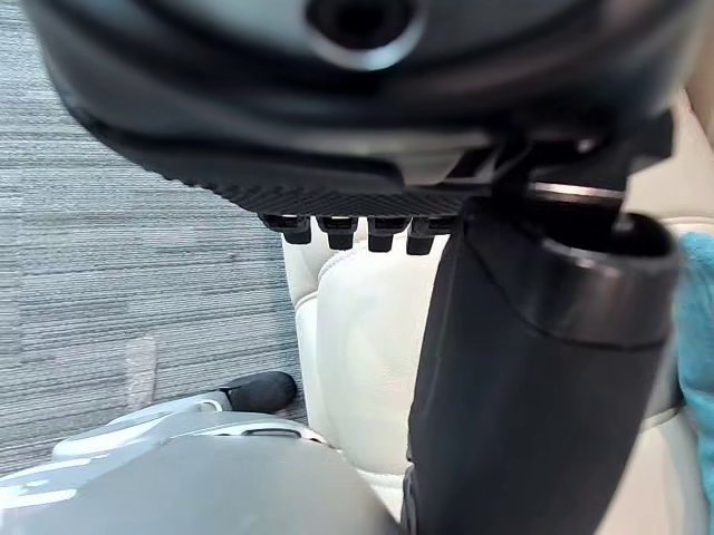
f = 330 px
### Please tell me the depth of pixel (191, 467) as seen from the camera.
Approximately 4.5 in.

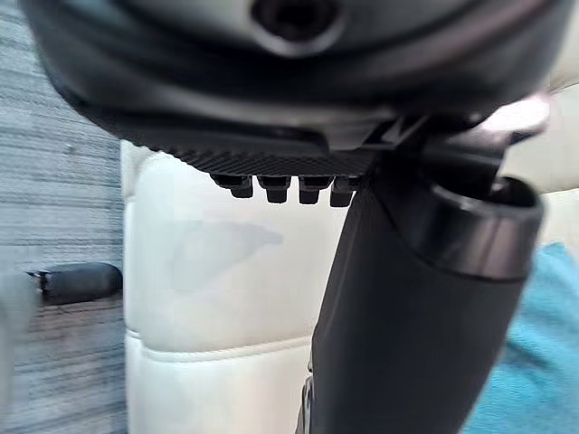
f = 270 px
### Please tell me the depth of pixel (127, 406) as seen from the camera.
Approximately 20.7 in.

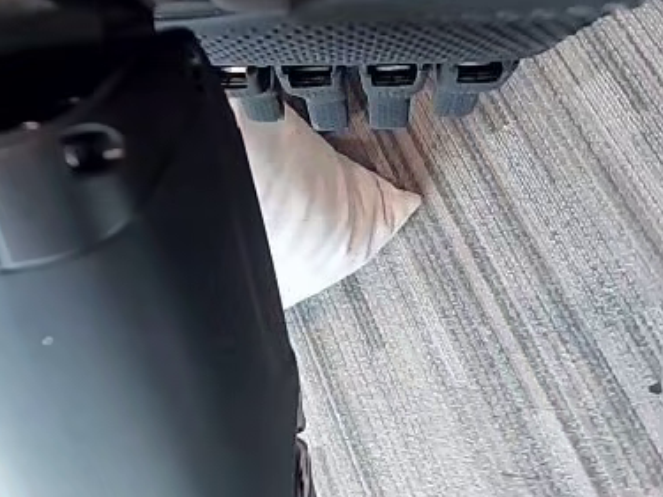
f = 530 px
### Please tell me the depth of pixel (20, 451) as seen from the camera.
Approximately 2.4 in.

